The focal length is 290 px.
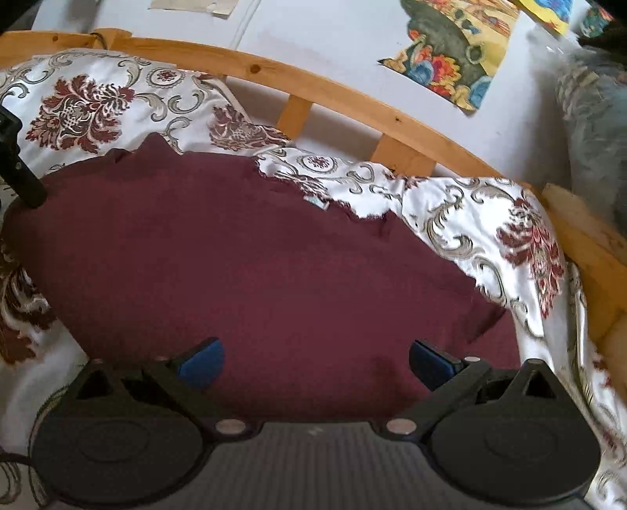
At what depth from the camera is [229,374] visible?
15.0cm

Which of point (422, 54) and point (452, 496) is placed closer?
point (452, 496)

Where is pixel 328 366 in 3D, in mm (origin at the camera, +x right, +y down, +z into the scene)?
(6, 59, 177)

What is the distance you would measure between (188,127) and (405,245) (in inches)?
14.70

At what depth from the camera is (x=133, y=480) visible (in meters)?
0.03

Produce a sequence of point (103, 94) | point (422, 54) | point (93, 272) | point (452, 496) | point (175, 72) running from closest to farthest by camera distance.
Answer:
point (452, 496) → point (93, 272) → point (103, 94) → point (175, 72) → point (422, 54)

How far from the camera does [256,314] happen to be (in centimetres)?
19.2

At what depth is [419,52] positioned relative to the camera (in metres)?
0.44

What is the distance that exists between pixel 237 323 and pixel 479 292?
0.23 metres

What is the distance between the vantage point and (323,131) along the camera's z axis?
0.51 m

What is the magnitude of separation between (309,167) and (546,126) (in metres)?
0.59

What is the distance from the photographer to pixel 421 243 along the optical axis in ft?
0.97

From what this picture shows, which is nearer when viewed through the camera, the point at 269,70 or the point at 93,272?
the point at 93,272

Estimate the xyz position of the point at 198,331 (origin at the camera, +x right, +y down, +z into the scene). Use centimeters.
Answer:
(-7.3, 3.6, 16.5)

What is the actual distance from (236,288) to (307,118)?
0.42m

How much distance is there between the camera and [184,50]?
41.1 centimetres

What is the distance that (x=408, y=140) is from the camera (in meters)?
0.48

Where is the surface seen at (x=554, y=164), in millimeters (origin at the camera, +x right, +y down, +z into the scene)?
(581, -267, 498)

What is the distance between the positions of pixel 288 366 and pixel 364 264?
128 mm

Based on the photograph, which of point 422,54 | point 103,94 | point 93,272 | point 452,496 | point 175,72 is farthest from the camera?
point 422,54

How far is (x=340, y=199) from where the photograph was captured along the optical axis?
0.35 m

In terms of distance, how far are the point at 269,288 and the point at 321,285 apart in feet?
0.14

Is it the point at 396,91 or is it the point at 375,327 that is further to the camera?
the point at 396,91
